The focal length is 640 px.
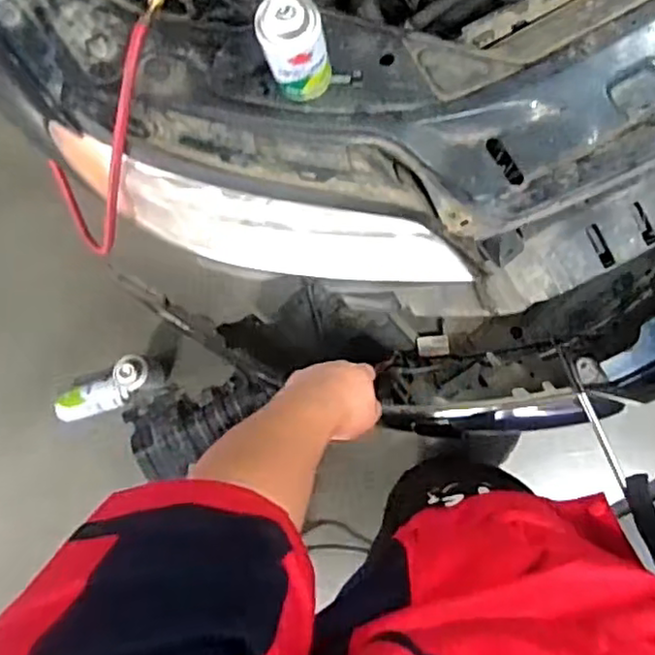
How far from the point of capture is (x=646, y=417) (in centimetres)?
130.9

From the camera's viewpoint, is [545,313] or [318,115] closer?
[318,115]

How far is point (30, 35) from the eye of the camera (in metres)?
0.753

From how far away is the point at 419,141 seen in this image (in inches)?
28.54

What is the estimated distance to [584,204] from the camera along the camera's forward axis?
902 mm

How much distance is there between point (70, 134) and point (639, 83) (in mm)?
692

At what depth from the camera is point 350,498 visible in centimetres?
139.0

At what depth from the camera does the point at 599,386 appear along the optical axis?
2.907ft

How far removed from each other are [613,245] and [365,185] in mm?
429

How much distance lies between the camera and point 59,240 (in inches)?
56.60

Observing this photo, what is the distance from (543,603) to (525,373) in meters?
0.858

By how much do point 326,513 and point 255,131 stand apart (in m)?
0.878

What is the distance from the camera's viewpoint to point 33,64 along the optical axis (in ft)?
2.490

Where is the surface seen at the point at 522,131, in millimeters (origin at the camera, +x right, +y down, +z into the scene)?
(236, -239, 721)

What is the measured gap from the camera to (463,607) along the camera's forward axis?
38.8 centimetres

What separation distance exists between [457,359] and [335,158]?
2.343 ft

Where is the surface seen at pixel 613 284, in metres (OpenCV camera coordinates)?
(0.646, -0.098, 1.351)

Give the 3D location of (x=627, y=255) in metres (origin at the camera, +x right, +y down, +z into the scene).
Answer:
(0.465, -0.112, 0.919)

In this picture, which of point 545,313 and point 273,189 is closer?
point 273,189

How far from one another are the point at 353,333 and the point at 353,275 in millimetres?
473
